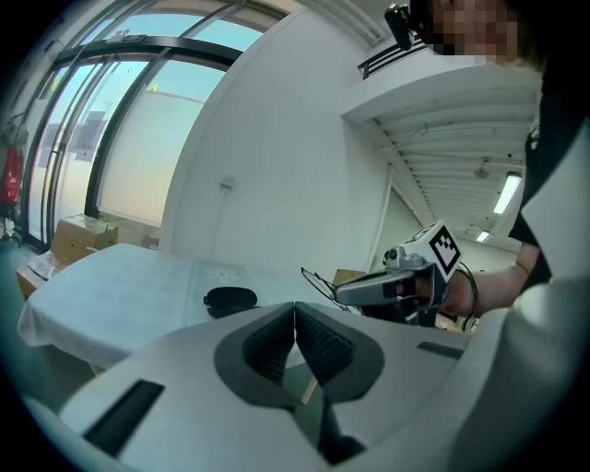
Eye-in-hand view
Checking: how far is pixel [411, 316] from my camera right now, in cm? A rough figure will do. About 14 cm.
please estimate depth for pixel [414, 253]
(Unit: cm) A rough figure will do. About 16 cm.
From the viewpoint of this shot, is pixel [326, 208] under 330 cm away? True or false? True.
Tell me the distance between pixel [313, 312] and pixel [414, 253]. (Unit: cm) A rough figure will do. About 18 cm.
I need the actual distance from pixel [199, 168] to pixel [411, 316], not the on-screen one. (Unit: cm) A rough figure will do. About 118 cm.
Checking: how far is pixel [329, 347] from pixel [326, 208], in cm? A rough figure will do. About 134 cm.
